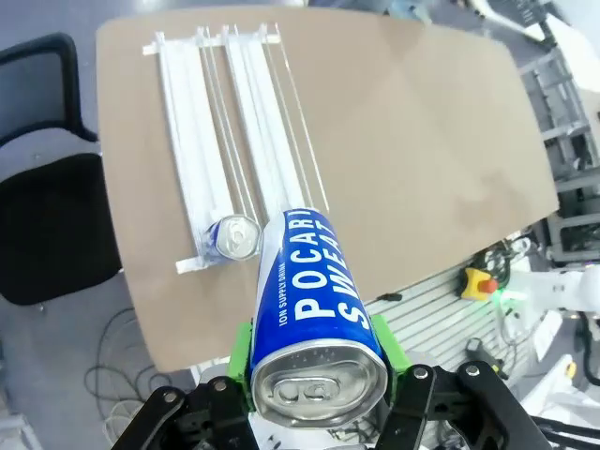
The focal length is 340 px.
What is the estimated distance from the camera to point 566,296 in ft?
2.357

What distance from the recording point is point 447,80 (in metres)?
0.729

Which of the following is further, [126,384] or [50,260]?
[126,384]

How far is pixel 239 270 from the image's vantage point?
50.5 cm

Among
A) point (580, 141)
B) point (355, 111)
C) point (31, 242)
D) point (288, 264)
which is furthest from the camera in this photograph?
point (580, 141)

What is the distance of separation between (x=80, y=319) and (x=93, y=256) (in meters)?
0.524

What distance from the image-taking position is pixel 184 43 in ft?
1.580

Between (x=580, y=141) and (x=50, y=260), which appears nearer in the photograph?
(x=50, y=260)

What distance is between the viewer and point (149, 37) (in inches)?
18.14

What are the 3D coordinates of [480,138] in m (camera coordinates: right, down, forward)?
(0.440, -0.264, 0.755)

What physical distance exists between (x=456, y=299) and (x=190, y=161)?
751mm

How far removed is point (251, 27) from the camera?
1.758ft

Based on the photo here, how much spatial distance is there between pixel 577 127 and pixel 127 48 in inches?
117.69

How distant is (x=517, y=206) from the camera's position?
801mm

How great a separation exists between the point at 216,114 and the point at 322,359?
0.486 m

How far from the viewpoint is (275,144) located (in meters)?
0.534

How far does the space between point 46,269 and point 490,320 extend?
4.372ft

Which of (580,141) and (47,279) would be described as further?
(580,141)

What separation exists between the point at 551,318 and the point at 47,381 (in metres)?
2.108

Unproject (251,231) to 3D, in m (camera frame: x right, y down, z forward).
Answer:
(-0.061, -0.013, 0.372)

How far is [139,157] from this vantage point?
454mm

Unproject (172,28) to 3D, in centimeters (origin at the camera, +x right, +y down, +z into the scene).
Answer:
(-23.5, -37.2, 47.6)

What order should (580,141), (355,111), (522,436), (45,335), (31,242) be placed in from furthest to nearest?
(580,141)
(45,335)
(31,242)
(355,111)
(522,436)
